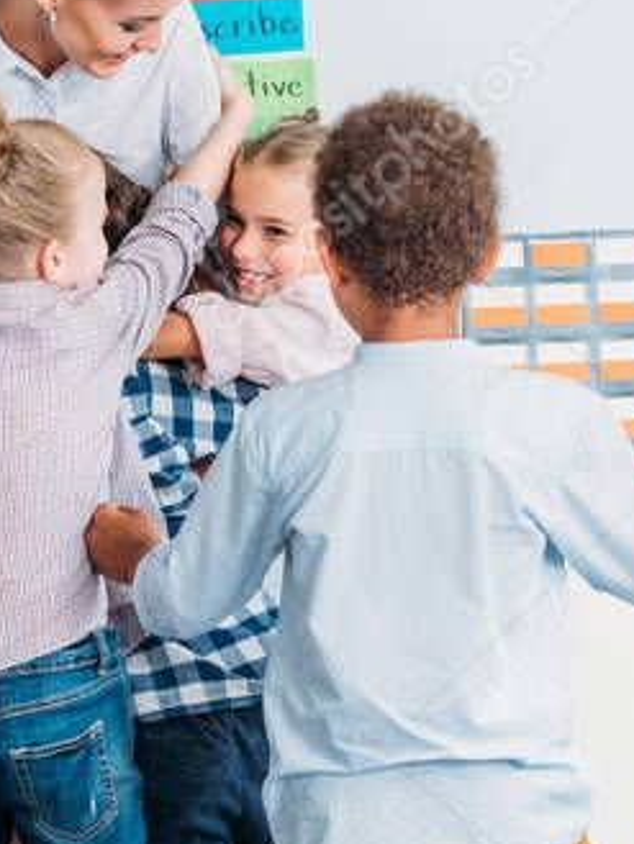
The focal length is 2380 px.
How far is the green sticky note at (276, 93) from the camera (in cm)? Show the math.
Opposite edges: (224, 65), (315, 65)
True span ≈ 11.7 cm
Span in the image = 315 − 224 = 91 px
Depth = focal length × true span / span in the image = 2380 × 11.7 / 91 = 306.0 cm
